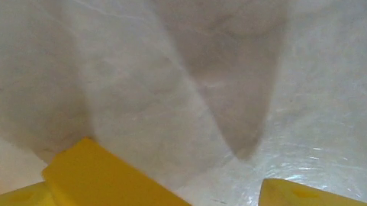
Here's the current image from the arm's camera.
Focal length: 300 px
the yellow-orange brick near [118, 199] left-right relation to gripper: left
